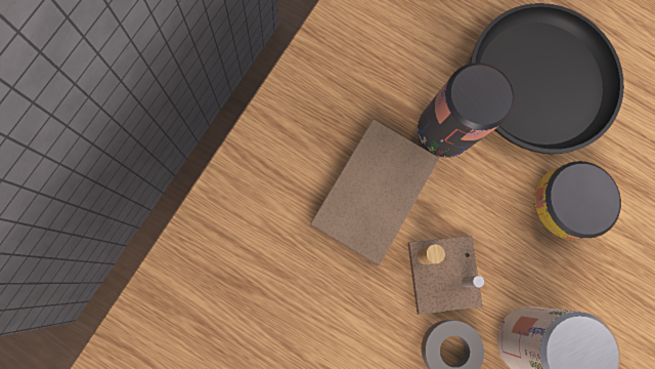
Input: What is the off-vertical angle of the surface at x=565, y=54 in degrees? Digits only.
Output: 90
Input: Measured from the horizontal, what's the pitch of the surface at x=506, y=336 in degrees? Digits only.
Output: 90
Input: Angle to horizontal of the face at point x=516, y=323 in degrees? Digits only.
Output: 90
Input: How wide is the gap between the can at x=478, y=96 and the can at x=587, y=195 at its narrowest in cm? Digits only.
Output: 9
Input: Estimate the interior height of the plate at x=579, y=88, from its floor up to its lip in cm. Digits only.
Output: 2
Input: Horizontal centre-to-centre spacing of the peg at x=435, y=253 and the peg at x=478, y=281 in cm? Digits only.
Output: 5
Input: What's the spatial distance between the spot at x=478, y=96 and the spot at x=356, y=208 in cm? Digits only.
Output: 17
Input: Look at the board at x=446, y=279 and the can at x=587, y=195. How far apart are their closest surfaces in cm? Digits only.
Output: 8
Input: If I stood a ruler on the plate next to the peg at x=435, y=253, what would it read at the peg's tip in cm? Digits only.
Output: 4
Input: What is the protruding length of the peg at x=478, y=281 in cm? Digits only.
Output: 4
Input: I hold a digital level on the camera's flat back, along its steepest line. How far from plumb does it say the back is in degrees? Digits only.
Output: 79
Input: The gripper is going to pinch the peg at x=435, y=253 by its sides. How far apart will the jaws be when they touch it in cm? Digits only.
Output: 2
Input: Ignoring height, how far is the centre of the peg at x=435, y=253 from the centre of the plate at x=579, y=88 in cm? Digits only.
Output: 25
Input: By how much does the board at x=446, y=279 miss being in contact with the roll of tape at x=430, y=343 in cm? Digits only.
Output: 1
